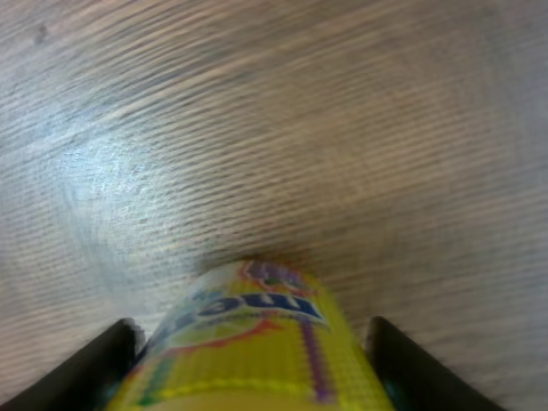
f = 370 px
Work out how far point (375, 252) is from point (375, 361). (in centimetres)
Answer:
Around 3.6 centimetres.
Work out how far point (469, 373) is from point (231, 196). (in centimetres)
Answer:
Around 9.5 centimetres.
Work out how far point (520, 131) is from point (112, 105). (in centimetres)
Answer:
Around 12.0 centimetres.
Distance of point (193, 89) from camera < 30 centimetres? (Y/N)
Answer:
Y.
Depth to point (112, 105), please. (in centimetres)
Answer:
Around 11.4 centimetres.
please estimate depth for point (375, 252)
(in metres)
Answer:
Around 0.116 metres.
